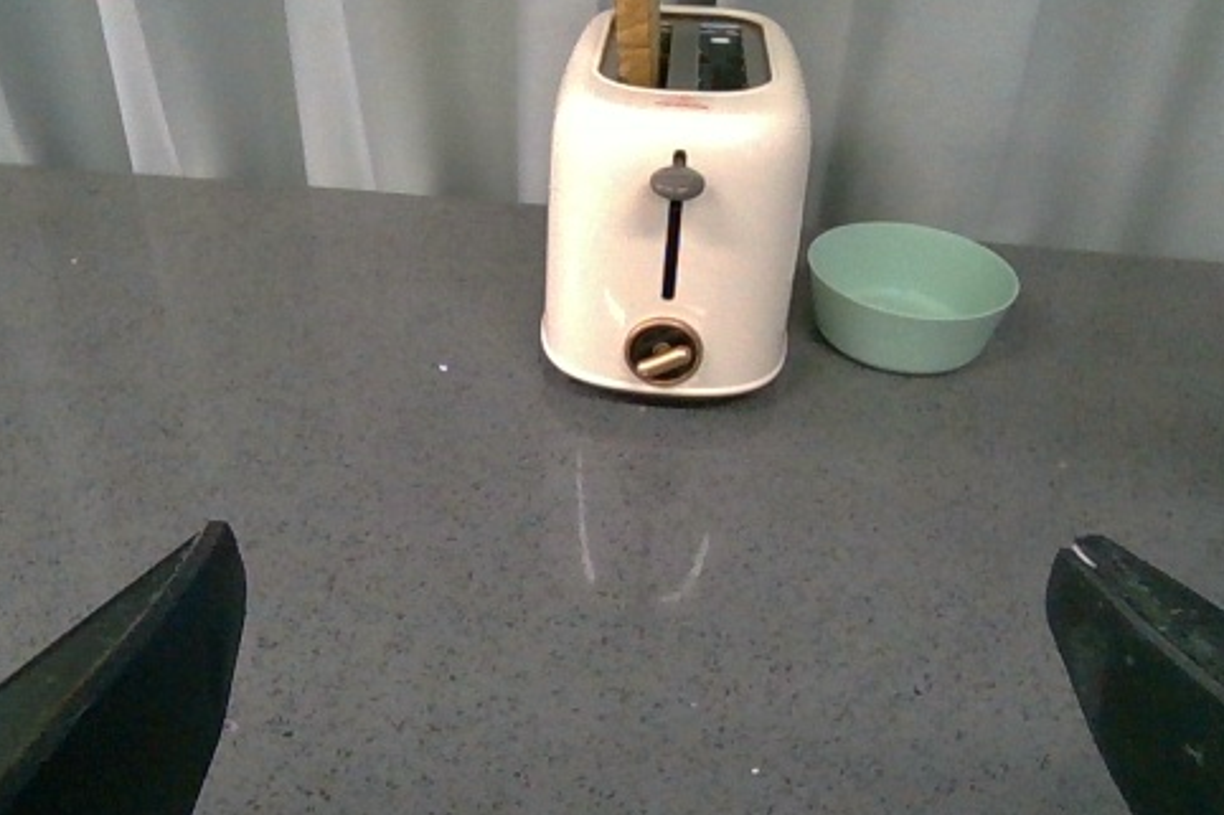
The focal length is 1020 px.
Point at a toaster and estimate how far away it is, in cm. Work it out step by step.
Position in the image: (676, 178)
Opposite edges: (549, 194), (800, 208)
Size in pixels = √((800 − 549)² + (208 − 194)²) = 251 px
Real size ≈ 12.2 cm
Depth = focal length × real size ÷ size in pixels = 1020 × 12.2 ÷ 251 = 49.6 cm
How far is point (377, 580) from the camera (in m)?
0.434
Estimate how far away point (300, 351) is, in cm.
59.5
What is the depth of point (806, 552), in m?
0.453
